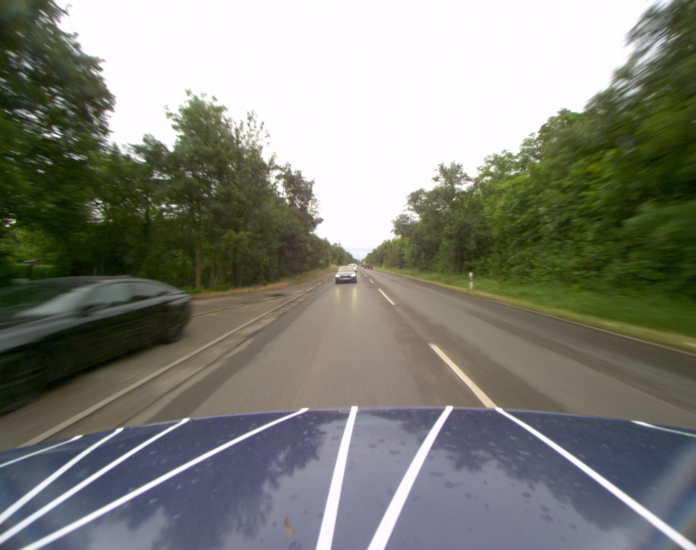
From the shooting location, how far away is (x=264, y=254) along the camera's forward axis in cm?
1932

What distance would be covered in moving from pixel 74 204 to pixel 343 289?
43.7ft

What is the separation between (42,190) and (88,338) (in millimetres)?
11976

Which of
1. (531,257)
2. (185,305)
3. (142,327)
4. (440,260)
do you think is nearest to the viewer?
(142,327)

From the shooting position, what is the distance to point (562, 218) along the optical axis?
13348 millimetres

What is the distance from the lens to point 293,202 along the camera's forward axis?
93.5 feet

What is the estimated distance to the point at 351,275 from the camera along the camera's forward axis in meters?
23.2

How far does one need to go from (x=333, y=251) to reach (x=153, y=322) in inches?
2418

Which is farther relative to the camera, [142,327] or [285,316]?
[285,316]

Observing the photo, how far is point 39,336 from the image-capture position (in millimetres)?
3591

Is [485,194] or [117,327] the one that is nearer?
[117,327]

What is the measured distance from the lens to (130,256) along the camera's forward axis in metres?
17.8

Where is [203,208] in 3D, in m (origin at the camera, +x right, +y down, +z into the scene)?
(-8.98, -4.18, 17.66)

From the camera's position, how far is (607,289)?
10.0 m

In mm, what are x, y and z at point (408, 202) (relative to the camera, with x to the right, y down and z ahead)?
(7639, -9065, 34424)

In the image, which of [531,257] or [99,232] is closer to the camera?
[531,257]

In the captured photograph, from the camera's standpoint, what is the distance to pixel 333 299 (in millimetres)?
13648

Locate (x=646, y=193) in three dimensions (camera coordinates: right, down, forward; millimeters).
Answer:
(10497, -2860, 9488)

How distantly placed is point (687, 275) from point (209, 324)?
14.0m

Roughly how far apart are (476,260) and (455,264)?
3051mm

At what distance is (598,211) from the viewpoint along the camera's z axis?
1278 centimetres

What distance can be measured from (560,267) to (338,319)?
437 inches

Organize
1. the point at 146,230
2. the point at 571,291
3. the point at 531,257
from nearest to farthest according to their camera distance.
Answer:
the point at 571,291, the point at 531,257, the point at 146,230
